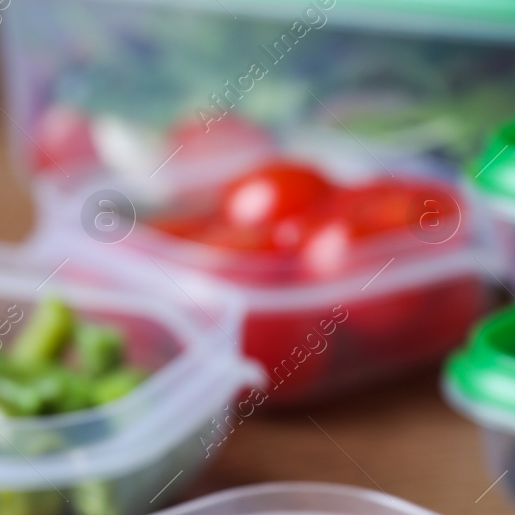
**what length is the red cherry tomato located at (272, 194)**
1.1 inches.

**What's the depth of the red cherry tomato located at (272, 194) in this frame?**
23.8 inches.

